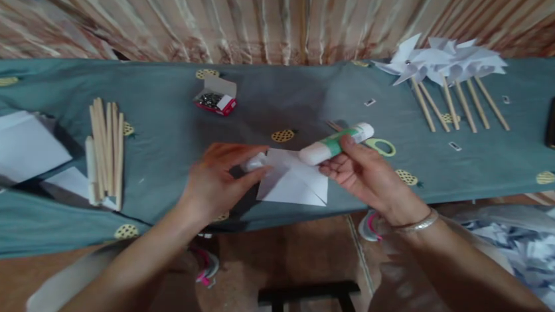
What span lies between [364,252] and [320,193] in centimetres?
56.0

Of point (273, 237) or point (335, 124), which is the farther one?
point (273, 237)

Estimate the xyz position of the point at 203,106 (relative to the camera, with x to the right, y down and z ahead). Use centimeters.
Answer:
(-11.8, -10.6, 35.1)

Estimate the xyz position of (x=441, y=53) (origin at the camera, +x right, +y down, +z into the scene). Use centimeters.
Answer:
(29.5, -24.5, 34.8)

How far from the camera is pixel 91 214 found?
29.8cm

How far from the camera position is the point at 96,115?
0.350 meters

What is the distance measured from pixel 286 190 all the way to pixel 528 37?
47.21 inches

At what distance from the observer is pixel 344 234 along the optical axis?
27.38 inches

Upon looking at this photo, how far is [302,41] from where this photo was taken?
606 mm

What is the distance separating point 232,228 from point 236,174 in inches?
6.18

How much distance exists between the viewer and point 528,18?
64.1 cm

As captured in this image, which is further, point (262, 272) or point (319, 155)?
point (262, 272)

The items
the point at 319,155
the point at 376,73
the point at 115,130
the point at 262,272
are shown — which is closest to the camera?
the point at 319,155

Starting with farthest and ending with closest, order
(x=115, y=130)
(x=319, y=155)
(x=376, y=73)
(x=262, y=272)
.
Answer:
(x=262, y=272), (x=376, y=73), (x=115, y=130), (x=319, y=155)

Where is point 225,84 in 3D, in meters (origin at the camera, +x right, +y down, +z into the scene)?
(-0.079, -0.147, 0.331)

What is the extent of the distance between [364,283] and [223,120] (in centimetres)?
74.4

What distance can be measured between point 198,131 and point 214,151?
12.2 cm

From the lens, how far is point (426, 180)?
31.7cm

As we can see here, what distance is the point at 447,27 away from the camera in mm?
600

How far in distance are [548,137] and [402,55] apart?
33.6cm

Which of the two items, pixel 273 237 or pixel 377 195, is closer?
pixel 377 195

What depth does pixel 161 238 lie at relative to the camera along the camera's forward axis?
0.721 ft

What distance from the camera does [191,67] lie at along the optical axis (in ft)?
1.236
